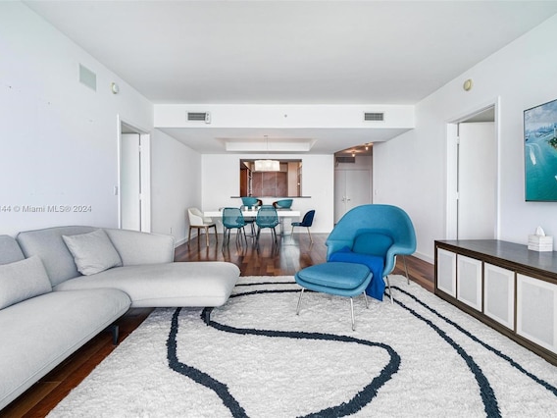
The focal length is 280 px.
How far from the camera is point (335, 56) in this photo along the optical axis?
3.16 metres

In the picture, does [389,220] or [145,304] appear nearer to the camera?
[145,304]

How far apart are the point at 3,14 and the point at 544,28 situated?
4480mm

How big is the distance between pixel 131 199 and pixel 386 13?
14.2ft

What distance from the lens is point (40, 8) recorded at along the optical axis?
7.89 ft

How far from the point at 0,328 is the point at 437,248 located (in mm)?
3408

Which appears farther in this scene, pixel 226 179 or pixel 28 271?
pixel 226 179

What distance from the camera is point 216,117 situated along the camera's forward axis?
4936 millimetres

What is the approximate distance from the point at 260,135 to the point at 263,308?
4.06 m

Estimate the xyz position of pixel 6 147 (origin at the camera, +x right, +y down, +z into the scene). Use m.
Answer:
(-2.09, -0.47, 2.19)

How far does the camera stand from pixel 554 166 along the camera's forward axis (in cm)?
231

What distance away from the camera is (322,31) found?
2686mm

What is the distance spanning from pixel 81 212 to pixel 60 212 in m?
0.30

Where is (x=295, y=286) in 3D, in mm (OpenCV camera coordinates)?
(195, 880, 3246)

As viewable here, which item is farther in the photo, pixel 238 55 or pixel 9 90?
pixel 238 55

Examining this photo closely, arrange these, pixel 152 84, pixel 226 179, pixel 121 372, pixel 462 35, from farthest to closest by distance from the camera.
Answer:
1. pixel 226 179
2. pixel 152 84
3. pixel 462 35
4. pixel 121 372

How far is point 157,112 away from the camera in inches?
193

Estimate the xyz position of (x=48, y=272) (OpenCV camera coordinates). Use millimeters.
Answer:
(-1711, 470, 2115)

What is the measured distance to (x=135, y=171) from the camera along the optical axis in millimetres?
4694

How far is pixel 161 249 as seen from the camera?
2.88 m

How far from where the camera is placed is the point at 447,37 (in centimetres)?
278

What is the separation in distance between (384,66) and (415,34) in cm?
69

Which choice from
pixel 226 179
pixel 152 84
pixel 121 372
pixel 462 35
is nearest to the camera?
pixel 121 372
